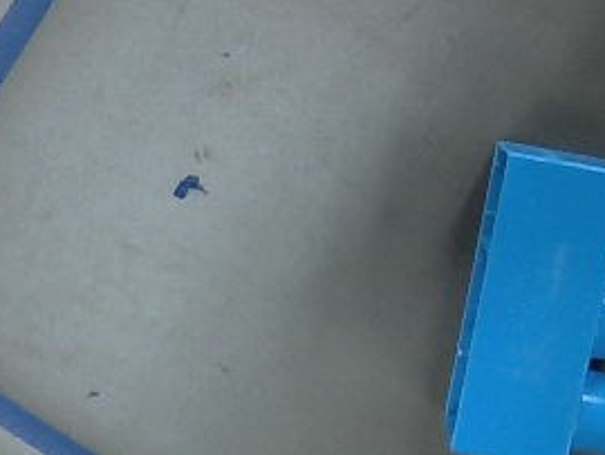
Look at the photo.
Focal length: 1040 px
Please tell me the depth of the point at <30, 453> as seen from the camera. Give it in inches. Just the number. 14.3
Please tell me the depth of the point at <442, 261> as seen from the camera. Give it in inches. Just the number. 13.3
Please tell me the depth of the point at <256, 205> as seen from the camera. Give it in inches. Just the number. 13.4
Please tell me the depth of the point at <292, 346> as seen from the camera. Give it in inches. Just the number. 13.7
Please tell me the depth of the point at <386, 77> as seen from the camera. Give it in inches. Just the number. 12.9
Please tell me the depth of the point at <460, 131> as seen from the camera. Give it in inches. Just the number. 13.0
